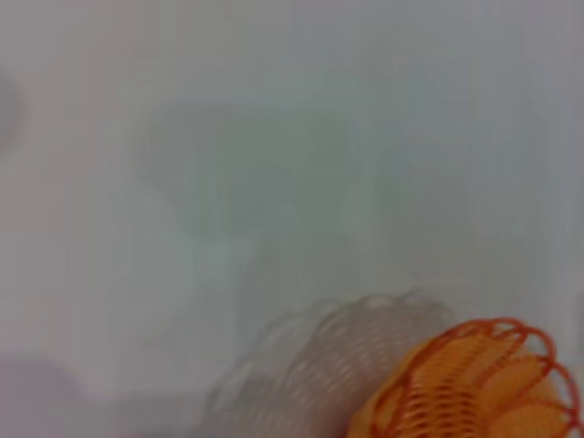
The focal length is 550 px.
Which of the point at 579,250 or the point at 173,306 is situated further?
the point at 579,250

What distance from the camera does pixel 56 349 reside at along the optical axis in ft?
0.52

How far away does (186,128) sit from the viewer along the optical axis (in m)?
0.20

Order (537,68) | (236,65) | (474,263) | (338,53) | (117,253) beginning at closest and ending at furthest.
(117,253)
(236,65)
(338,53)
(474,263)
(537,68)

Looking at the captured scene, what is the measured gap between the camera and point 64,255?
0.536ft

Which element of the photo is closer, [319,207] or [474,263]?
[319,207]

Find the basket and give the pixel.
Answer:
[474, 387]

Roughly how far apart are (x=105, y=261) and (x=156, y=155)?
4.1 centimetres

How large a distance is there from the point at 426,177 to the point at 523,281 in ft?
0.39

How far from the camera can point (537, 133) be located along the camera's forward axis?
41.6 centimetres

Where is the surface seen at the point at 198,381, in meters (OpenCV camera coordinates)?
(-0.029, 0.054, 0.188)

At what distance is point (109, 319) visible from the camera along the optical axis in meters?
0.17

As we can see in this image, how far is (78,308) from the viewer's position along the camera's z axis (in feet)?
0.54

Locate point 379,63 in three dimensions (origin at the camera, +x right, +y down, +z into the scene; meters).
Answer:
(0.048, -0.081, 0.287)

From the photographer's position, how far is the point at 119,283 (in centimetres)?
17.4

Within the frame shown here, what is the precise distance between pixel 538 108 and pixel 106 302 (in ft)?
1.21

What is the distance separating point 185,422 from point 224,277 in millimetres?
50

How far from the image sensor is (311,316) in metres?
0.23
